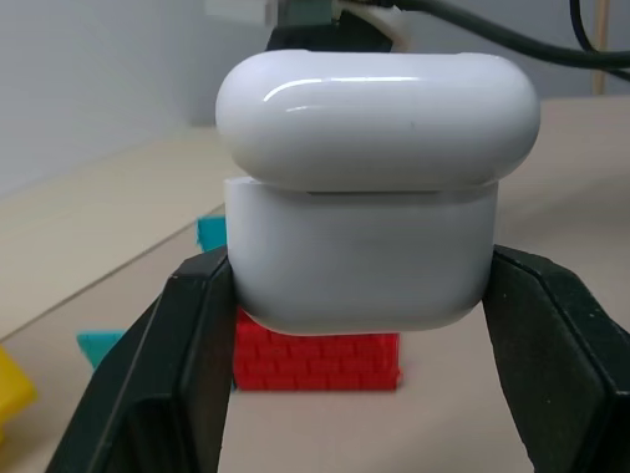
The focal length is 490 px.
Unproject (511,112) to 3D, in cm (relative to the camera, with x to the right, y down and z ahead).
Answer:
(2.9, -1.8, 7.2)

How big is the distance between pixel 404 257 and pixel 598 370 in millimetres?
34

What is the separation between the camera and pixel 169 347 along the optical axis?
6.5 centimetres

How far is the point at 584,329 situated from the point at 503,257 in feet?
0.08

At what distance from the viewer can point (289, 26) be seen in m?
0.19

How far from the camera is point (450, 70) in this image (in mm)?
72

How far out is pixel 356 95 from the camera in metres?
0.07

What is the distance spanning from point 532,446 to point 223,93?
0.235 ft

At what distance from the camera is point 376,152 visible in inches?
2.83

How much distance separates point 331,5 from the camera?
0.610 feet

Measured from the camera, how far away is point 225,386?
0.276 ft

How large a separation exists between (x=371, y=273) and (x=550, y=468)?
0.04 meters

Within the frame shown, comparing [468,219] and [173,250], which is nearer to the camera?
[468,219]

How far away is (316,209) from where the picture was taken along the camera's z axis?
81 millimetres

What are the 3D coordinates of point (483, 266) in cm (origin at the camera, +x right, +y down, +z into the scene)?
(3.0, 0.5, 8.8)

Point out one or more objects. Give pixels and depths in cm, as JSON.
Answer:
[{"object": "white case", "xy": [369, 183], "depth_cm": 7.6}]

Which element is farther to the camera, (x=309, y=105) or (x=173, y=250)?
(x=173, y=250)
